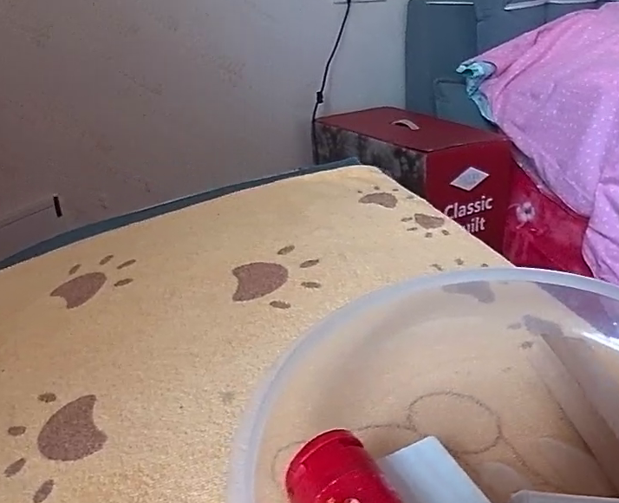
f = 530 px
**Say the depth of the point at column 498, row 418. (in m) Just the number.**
0.210

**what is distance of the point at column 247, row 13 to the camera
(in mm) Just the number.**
1438

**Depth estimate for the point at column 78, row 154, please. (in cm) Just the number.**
141.3

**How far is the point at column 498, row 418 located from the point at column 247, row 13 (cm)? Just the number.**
147.4

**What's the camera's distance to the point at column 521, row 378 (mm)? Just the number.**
230

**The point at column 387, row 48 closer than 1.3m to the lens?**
nope

